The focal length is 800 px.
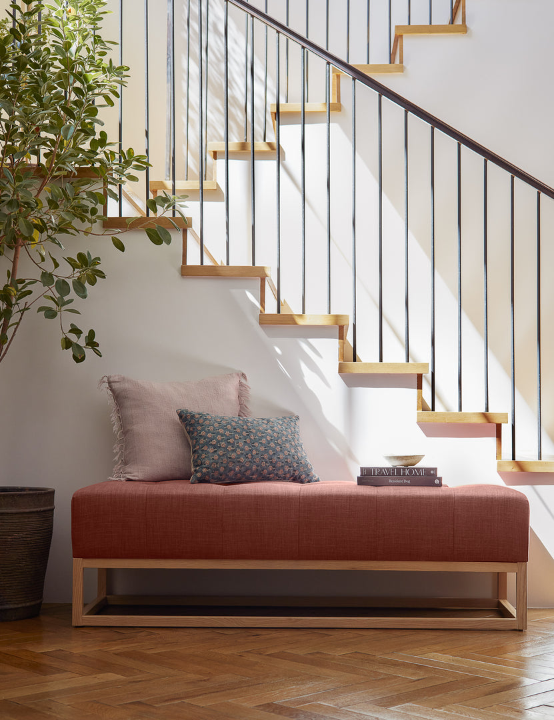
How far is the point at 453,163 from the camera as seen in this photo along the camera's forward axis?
398cm

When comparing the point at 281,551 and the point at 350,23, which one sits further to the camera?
the point at 350,23

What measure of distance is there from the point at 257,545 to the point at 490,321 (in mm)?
1774

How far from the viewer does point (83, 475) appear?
332 cm

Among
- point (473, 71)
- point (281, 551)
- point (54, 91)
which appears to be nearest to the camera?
point (281, 551)

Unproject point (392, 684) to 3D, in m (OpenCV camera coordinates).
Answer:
(0.30, 0.85, 2.09)

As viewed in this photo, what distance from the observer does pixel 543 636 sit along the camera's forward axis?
2686 millimetres

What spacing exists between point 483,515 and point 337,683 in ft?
2.96

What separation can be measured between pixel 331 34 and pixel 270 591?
3173mm

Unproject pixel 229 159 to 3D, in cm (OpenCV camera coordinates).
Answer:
(-24, -102, 406)

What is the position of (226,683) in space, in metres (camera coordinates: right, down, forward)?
(-0.13, 0.85, 2.09)

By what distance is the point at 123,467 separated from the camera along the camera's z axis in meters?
3.08

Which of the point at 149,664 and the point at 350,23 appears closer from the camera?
the point at 149,664

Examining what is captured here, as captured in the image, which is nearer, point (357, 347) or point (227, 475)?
point (227, 475)

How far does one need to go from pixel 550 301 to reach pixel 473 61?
1333mm

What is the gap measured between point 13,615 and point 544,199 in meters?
3.04

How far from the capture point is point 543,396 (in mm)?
3783

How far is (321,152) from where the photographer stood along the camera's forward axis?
4031 mm

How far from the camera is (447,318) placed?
12.5 feet

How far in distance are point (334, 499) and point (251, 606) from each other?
0.66 m

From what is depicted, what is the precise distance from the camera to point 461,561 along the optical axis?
275cm

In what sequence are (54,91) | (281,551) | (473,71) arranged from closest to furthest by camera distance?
(281,551) → (54,91) → (473,71)

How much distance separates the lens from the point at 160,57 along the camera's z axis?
492 centimetres
